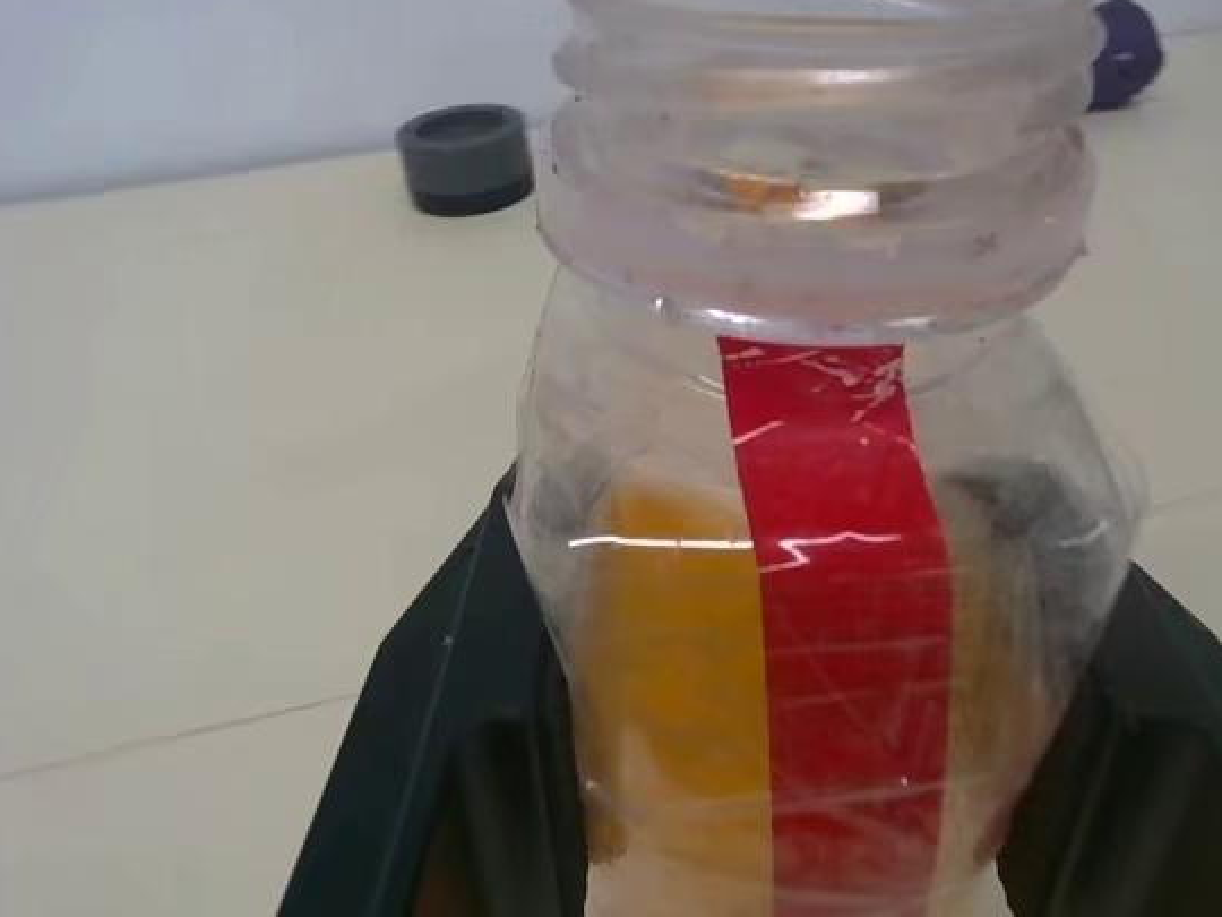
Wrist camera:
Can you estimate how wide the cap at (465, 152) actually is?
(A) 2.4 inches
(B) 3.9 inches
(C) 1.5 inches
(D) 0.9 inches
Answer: (A)
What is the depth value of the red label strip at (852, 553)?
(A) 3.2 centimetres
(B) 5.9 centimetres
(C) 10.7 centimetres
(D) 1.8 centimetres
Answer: (B)
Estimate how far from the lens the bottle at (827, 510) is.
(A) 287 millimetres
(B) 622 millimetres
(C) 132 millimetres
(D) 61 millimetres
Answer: (D)
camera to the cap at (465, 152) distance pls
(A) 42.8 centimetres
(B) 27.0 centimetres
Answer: (A)
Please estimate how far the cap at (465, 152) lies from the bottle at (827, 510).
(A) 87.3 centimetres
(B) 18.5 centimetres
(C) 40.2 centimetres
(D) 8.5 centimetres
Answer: (C)
